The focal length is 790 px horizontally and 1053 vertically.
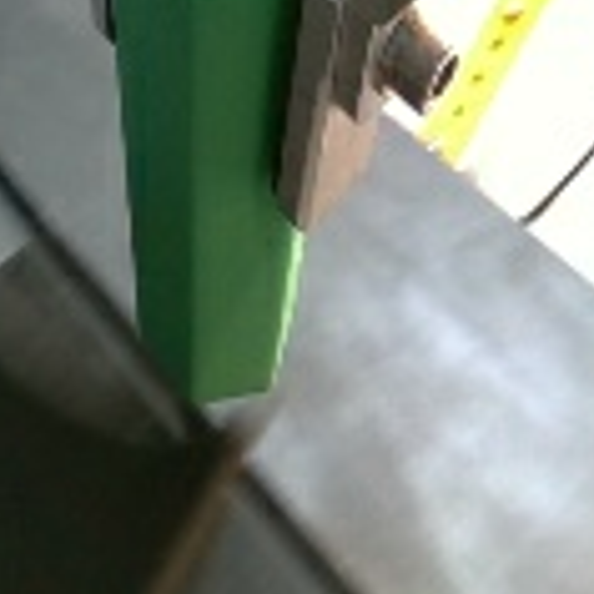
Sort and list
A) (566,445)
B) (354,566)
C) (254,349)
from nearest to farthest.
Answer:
1. (254,349)
2. (354,566)
3. (566,445)

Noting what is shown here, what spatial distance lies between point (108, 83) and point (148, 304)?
29.6 cm

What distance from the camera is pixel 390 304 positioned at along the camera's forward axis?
394mm

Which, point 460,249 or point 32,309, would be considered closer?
point 32,309

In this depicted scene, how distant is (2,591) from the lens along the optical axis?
0.342 feet

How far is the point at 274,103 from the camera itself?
0.127 meters

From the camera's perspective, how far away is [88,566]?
0.327ft

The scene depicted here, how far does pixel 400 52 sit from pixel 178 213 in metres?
0.050

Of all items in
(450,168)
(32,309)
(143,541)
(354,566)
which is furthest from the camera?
(450,168)

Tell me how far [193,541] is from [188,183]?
5.4 cm

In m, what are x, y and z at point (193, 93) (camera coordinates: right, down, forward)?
(-0.016, -0.024, 0.120)

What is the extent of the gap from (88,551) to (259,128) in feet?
0.191

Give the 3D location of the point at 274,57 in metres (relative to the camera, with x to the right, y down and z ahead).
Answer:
(-0.004, -0.028, 0.121)

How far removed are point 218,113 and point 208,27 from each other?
1.4 cm

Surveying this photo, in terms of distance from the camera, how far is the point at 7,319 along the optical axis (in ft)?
0.717

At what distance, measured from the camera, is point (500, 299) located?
0.408 m

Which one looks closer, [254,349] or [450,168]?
[254,349]

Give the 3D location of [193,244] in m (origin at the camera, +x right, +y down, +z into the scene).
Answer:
(-0.019, -0.007, 0.147)

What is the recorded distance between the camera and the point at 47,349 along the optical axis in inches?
8.49

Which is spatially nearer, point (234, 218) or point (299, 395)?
point (234, 218)

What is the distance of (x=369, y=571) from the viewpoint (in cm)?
32.0

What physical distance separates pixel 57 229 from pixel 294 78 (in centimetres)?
28.9

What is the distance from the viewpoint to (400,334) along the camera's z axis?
0.384 metres
